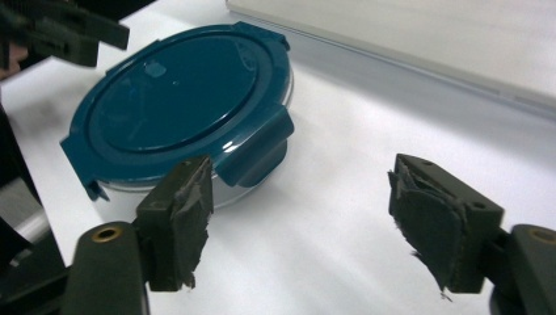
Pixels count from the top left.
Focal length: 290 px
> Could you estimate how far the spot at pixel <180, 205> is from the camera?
About 7.4 centimetres.
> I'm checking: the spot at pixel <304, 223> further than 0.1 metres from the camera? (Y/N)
Y.
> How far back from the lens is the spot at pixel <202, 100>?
About 16.7 centimetres.
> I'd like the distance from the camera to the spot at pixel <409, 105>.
About 22.3 centimetres.
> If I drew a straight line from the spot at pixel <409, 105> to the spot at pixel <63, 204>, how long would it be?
About 29.4 centimetres.
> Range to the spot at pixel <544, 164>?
About 17.2 centimetres.
